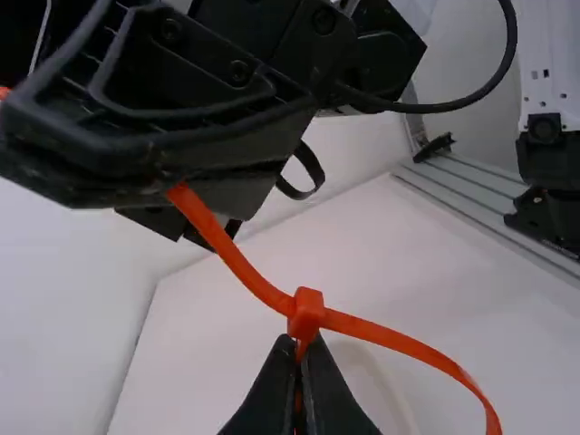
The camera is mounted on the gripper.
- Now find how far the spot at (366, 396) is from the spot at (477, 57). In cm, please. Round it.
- 79 cm
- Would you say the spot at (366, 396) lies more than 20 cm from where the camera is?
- yes
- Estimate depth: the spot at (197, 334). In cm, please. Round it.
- 66 cm
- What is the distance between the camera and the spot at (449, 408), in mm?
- 360 mm
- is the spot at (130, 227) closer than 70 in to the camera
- yes
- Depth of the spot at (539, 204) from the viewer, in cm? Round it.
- 48 cm
